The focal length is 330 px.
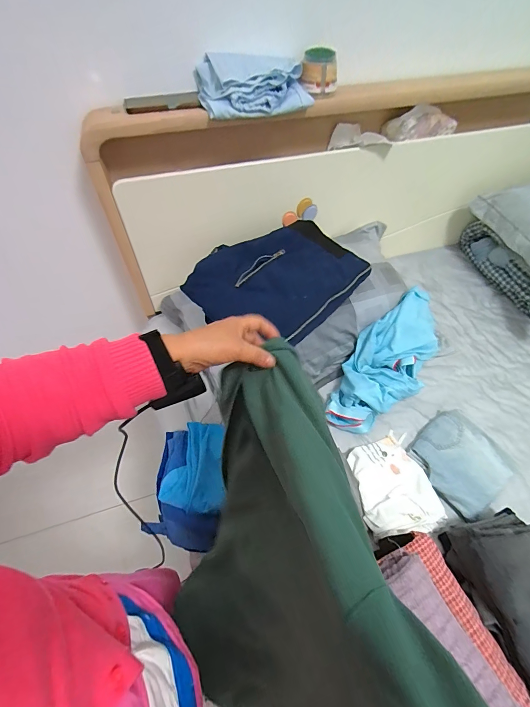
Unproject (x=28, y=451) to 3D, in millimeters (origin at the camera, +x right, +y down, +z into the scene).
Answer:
(-229, 95, 318)

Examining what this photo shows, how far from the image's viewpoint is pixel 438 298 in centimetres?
109.4

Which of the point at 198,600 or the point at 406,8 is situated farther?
the point at 406,8

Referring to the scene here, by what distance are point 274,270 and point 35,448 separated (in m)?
0.574

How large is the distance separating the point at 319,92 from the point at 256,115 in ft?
0.599

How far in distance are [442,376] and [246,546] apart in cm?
73.9

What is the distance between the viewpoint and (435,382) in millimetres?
900

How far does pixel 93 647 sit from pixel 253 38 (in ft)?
3.806

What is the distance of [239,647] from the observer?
1.396 ft

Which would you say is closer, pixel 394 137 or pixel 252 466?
pixel 252 466

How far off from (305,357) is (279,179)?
0.465m

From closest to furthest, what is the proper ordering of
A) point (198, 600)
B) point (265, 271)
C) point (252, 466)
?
point (252, 466), point (198, 600), point (265, 271)

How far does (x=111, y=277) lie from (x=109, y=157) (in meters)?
0.358

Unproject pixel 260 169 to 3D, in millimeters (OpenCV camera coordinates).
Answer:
(-10, -458, 818)

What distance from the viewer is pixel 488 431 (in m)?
0.819

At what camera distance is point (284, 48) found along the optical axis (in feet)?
2.979

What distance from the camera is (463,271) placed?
1.185 meters

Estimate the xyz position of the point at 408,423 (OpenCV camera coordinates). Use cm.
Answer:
(36.0, 17.5, 82.1)

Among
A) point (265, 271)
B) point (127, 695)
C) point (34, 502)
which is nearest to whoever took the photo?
point (127, 695)

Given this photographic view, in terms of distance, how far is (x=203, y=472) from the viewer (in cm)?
67.6

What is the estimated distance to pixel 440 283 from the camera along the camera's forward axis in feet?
3.735

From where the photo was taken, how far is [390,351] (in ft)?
2.810

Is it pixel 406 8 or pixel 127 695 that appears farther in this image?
pixel 406 8
